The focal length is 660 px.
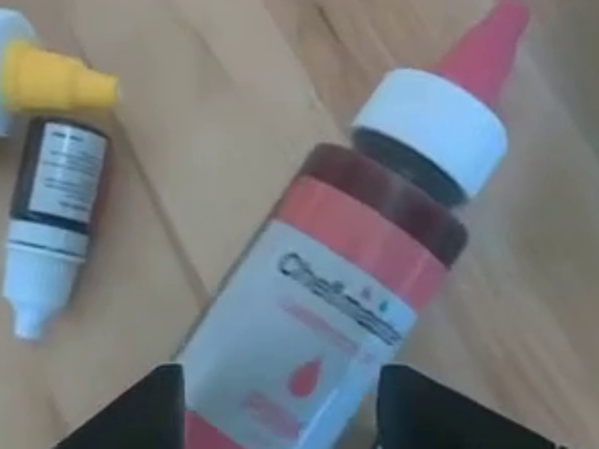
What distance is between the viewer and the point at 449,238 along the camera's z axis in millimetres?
119

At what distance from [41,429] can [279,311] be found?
72 mm

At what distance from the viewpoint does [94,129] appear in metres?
0.142

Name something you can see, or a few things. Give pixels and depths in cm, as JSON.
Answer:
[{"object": "red food-coloring bottle", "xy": [309, 344], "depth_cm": 11.3}]

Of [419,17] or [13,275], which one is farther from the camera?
[419,17]

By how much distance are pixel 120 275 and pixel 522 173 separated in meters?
0.092

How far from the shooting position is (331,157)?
124mm

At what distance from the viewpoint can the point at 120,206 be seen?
154 mm

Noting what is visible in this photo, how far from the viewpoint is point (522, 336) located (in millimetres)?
144

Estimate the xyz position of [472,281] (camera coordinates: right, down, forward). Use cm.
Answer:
(3.6, 1.3, 14.6)

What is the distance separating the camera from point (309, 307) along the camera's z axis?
0.114m

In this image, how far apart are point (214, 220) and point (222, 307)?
35 mm

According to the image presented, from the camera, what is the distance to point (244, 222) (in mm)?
151

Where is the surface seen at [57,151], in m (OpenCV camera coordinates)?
(-0.052, -0.016, 0.138)

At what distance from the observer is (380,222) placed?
11.6 centimetres

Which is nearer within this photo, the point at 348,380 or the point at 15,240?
the point at 348,380

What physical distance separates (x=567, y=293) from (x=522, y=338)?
1.3 cm

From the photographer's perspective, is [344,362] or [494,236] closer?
[344,362]
